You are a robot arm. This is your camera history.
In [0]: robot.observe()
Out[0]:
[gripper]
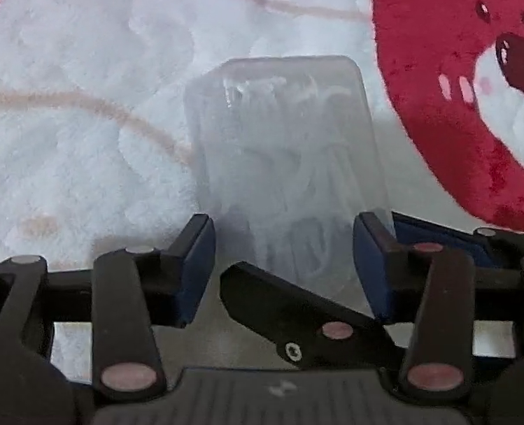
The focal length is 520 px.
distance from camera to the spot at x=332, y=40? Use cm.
21.1
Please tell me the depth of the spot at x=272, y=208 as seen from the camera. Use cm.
16.0
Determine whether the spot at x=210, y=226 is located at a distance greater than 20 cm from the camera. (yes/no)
no
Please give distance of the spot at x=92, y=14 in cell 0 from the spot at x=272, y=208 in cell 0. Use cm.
9.0
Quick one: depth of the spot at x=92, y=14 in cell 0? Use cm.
16.4
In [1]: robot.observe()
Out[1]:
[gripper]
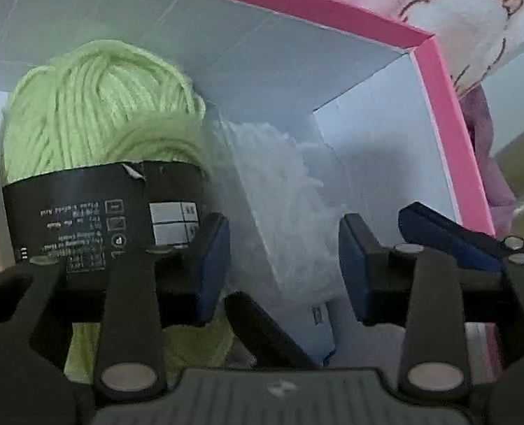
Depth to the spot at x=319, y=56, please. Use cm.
20.9
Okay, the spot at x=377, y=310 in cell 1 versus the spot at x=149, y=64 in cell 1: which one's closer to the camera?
spot at x=377, y=310 in cell 1
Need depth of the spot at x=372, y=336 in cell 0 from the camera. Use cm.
10.9
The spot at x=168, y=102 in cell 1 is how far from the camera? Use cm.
16.6
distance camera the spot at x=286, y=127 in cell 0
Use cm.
16.3
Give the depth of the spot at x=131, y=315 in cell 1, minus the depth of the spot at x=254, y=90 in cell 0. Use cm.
-7.9
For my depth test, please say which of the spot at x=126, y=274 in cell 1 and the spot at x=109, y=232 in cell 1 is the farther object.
spot at x=109, y=232 in cell 1
